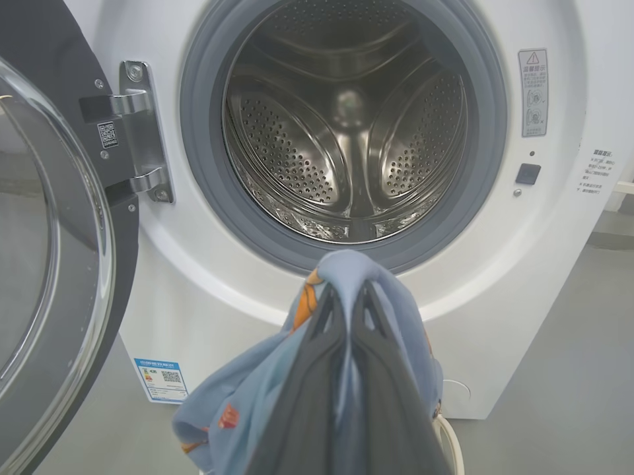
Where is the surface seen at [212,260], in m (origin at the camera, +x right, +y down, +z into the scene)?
(-0.131, 0.029, 0.421)

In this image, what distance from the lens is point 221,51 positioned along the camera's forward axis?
298 mm

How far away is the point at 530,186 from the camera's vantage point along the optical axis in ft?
1.103

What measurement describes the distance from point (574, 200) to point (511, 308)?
0.532 feet

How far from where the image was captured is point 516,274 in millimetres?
377

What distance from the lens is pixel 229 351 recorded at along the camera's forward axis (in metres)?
0.479

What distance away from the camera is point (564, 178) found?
0.314 metres

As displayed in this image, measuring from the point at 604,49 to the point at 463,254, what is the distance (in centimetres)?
25.0

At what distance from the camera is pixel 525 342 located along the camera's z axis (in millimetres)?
437

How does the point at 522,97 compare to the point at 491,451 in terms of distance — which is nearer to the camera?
the point at 522,97

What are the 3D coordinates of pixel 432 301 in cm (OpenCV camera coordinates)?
(15.5, 8.8, 42.4)

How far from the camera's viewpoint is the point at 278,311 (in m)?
0.453

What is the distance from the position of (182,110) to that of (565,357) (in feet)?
2.892

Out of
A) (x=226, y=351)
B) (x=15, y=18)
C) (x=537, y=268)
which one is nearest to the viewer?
(x=15, y=18)

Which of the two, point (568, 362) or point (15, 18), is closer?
point (15, 18)

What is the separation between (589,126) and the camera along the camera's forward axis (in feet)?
0.924

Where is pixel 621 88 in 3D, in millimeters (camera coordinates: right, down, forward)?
(286, -142, 261)

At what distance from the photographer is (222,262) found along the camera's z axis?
0.422m

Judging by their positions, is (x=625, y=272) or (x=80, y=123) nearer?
(x=80, y=123)

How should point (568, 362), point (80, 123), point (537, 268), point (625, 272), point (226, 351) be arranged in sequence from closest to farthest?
1. point (80, 123)
2. point (537, 268)
3. point (226, 351)
4. point (568, 362)
5. point (625, 272)

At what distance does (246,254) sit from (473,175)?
28.7cm

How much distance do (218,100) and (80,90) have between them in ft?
0.366

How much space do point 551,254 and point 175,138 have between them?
1.460ft
